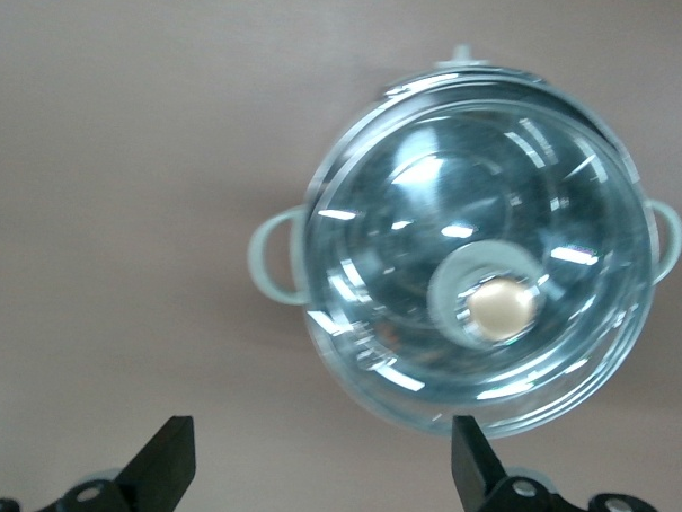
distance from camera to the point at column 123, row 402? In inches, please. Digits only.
19.5
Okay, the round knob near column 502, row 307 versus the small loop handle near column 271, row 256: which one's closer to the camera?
round knob
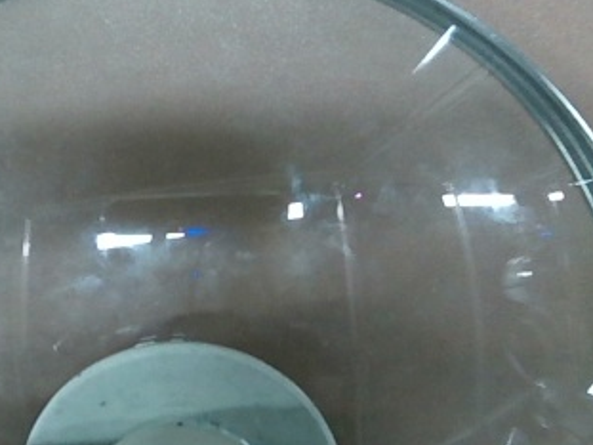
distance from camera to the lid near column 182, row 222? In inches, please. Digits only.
7.3
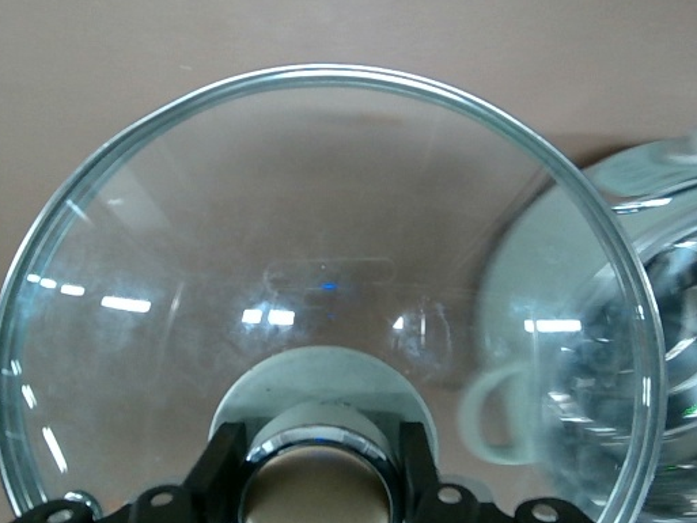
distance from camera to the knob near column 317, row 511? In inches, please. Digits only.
5.1
